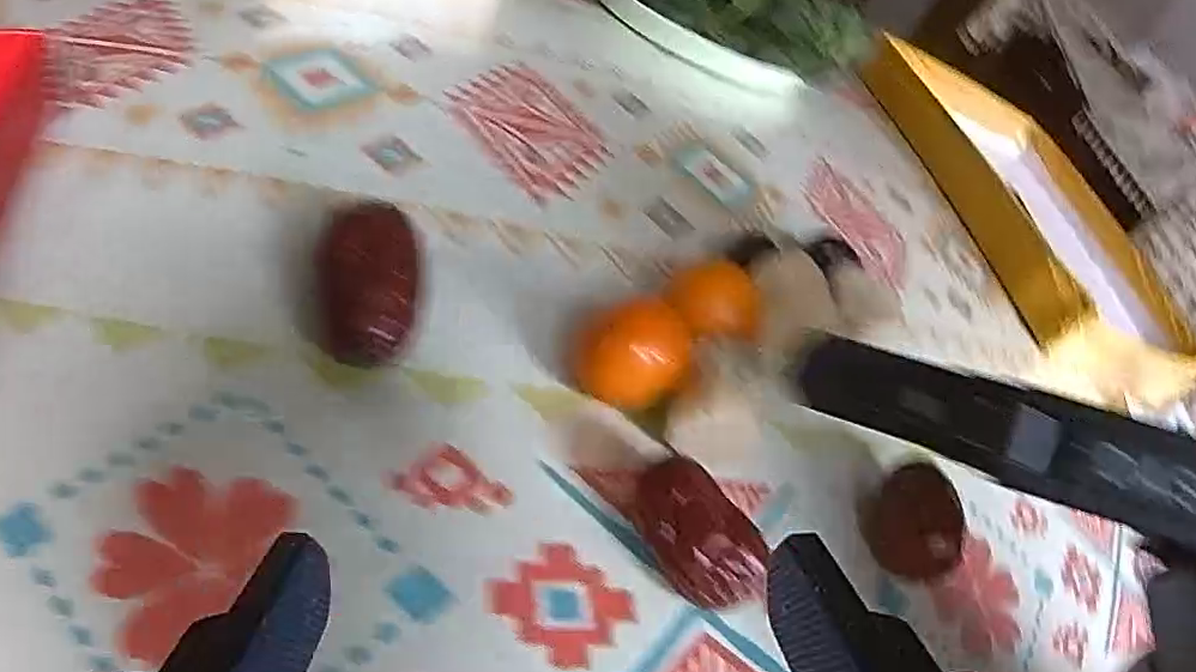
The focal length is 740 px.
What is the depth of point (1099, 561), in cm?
26.7
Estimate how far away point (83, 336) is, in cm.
17.0
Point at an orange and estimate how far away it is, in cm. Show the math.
Pixel: (635, 353)
Opposite edges: (592, 396), (676, 312)
Apparent size = sqrt((676 - 592)^2 + (396 - 312)^2) = 119 px
True size: about 3.3 cm
Depth = focal length * true size / apparent size = 740 * 3.3 / 119 = 20.5 cm
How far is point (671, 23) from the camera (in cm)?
39.9
